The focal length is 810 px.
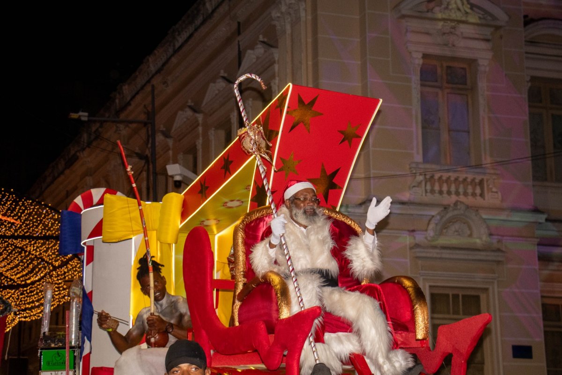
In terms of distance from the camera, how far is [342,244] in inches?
258

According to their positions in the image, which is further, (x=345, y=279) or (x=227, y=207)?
(x=227, y=207)

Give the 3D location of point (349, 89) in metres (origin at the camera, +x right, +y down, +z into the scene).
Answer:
(1.12, -1.59, 13.25)

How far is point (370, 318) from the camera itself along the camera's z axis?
5586mm

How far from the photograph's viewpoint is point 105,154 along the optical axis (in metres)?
24.9

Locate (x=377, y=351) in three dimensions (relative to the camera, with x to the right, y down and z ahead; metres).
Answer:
(0.65, 1.11, 5.49)

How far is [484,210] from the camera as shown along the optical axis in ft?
43.7

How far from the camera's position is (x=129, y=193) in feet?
73.5

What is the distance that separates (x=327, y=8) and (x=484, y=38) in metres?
2.82

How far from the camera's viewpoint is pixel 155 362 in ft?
21.0

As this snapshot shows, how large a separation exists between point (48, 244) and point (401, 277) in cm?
1073

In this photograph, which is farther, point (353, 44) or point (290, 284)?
point (353, 44)

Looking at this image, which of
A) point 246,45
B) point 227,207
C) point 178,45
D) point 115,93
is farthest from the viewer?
point 115,93

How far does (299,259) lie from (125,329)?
2943 mm

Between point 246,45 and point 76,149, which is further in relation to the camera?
point 76,149

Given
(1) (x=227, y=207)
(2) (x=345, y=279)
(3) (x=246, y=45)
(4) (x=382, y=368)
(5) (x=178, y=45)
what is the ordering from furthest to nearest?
1. (5) (x=178, y=45)
2. (3) (x=246, y=45)
3. (1) (x=227, y=207)
4. (2) (x=345, y=279)
5. (4) (x=382, y=368)

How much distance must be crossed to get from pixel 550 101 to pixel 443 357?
34.2ft

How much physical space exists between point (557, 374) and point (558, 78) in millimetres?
5264

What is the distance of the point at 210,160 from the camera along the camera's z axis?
17.4 m

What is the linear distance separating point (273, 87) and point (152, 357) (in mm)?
8966

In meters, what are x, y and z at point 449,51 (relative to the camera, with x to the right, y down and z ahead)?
(2.86, -2.30, 13.77)

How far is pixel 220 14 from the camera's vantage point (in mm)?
17375

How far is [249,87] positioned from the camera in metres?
15.9
